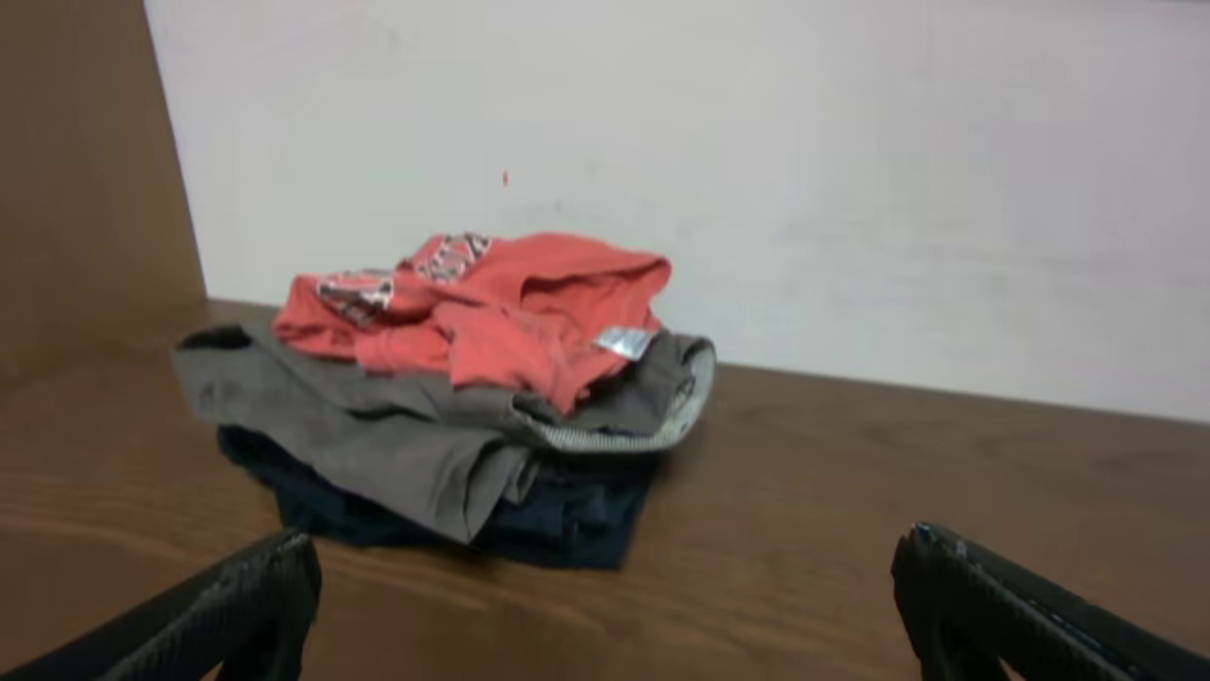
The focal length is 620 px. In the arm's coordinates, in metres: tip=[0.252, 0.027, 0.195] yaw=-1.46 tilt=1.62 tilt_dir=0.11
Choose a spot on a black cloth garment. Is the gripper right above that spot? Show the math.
Black cloth garment: pixel (570, 528)
Where the gripper would land: below the picture
Gap right in the picture ≈ -0.006 m
Gap up in the picture ≈ 0.201 m
Picture right, in the arm's axes = (cos(yaw), sin(yaw)) = (cos(-1.46), sin(-1.46)) = (0.111, -0.994)
Picture up, in the arm's axes = (-sin(yaw), cos(yaw)) = (0.994, 0.111)
Move = gap right × picture right + gap up × picture up = -0.006 × (0.111, -0.994) + 0.201 × (0.994, 0.111) = (0.199, 0.028) m
New position = tip + move = (0.252, 0.027) + (0.199, 0.028) = (0.451, 0.055) m
Length of the move = √(0.199² + 0.028²) = 0.201 m
Lined up (within 0.02 m)? 0.201 ≥ 0.02, so no
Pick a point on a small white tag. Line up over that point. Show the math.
Small white tag: pixel (628, 341)
Where the gripper would land: below the picture
Gap right in the picture ≈ 0.021 m
Gap up in the picture ≈ 0.301 m
Picture right, in the arm's axes = (cos(yaw), sin(yaw)) = (cos(-1.46), sin(-1.46)) = (0.111, -0.994)
Picture up, in the arm's axes = (-sin(yaw), cos(yaw)) = (0.994, 0.111)
Move = gap right × picture right + gap up × picture up = 0.021 × (0.111, -0.994) + 0.301 × (0.994, 0.111) = (0.302, 0.013) m
New position = tip + move = (0.252, 0.027) + (0.302, 0.013) = (0.554, 0.040) m
Length of the move = √(0.302² + 0.013²) = 0.302 m
Already lined up (within 0.02 m)? 0.302 ≥ 0.02, so no
